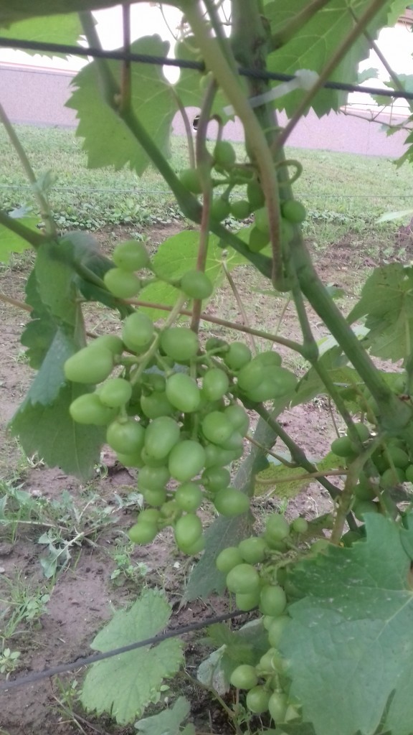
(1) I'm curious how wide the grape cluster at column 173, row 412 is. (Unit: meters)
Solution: Around 0.096m
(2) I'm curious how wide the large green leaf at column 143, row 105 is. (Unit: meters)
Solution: Around 0.084m
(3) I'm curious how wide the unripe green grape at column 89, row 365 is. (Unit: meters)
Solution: Around 0.015m
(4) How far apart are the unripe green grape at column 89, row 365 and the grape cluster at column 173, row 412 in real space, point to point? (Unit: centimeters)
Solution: Around 4.5cm
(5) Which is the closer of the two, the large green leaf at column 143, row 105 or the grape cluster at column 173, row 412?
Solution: The grape cluster
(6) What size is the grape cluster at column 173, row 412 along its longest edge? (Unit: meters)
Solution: Around 0.135m
